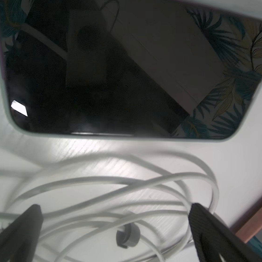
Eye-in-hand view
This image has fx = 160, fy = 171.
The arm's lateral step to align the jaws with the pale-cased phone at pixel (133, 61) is 1.0 centimeters to the right.
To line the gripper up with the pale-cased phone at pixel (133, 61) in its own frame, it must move 7.7 centimeters up.
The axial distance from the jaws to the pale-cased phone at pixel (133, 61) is 2.7 centimeters.
